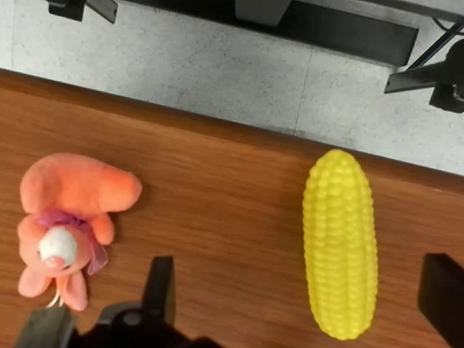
Input: In a NumPy image array indexed as img[row, col] with row 0 at the top, is the row index of the pink plush toy smaller than that of the yellow corn cob?
Output: Yes.
Input: Is the yellow corn cob closest to the right or left edge of the photo?
Output: Right.
Input: Which of the pink plush toy or the yellow corn cob would come nearer the other if slid rightward in the camera's view?
Output: The pink plush toy.
Input: Which of the image's two halves, right or left, should you print if you want the pink plush toy out of the print?
Output: Right.
